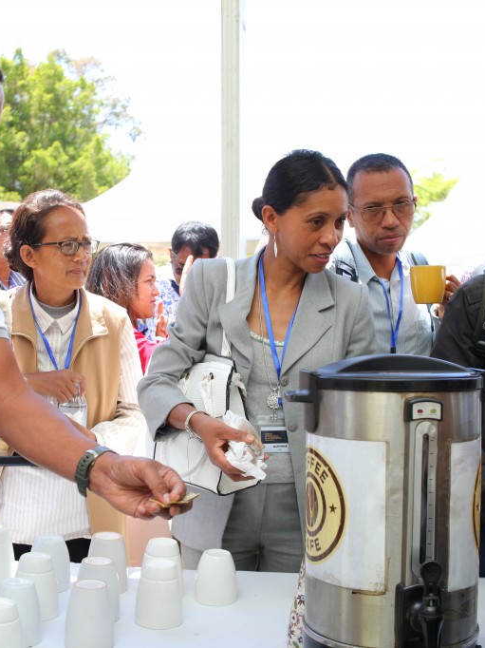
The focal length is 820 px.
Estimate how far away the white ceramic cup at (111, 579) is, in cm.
183.9
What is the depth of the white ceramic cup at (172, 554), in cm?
194.5
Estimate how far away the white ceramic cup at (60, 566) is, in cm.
202.7
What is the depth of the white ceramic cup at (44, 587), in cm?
184.2
